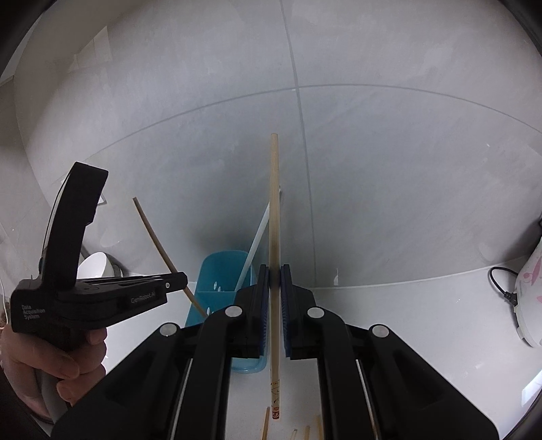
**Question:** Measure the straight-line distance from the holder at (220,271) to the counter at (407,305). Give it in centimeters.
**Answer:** 33.8 centimeters

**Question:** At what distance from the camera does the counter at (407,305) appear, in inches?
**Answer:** 12.0 inches

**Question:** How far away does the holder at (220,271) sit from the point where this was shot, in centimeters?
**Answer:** 32.2 centimeters

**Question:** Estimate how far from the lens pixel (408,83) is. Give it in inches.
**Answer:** 5.6 inches

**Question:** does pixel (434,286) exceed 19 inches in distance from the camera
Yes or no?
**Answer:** no

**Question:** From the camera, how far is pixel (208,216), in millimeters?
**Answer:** 294 millimeters

